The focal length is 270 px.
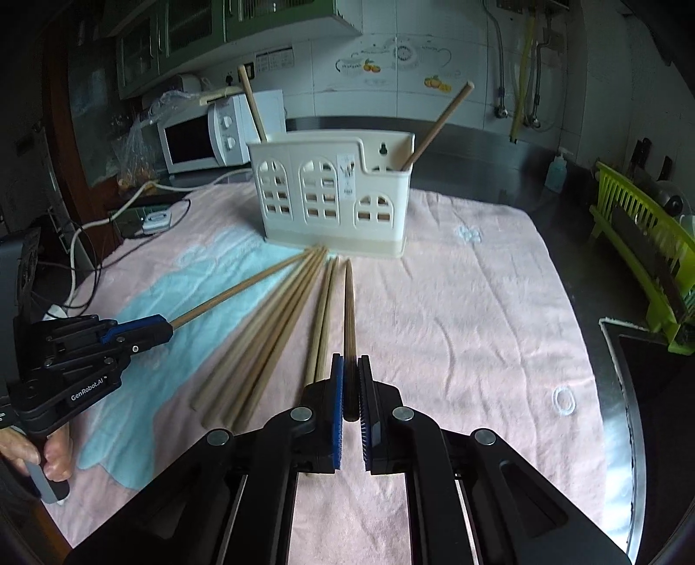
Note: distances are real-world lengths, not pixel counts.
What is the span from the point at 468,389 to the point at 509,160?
3.214 ft

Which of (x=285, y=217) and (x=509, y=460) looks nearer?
(x=509, y=460)

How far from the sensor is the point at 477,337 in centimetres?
22.8

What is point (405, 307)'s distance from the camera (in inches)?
10.27

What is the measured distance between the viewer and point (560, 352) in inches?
8.01

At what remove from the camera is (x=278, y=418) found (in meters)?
0.075

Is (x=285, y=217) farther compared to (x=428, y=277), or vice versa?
(x=285, y=217)

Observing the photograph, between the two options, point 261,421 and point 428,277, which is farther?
point 428,277

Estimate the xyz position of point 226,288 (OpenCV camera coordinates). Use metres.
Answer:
(-0.141, -0.009, 0.293)

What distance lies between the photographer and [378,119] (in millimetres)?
850

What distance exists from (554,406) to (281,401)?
234 millimetres

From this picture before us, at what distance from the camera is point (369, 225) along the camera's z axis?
0.304 m

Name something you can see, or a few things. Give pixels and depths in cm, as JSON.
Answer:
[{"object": "cream utensil holder", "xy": [330, 200], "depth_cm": 29.2}]

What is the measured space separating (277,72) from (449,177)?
84.2 centimetres

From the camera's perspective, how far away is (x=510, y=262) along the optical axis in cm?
31.5

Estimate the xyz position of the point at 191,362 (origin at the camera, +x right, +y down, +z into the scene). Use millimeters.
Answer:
(-147, 63, 218)

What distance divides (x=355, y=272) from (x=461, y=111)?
34.65 inches

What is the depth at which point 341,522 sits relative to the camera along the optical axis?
12.4 centimetres
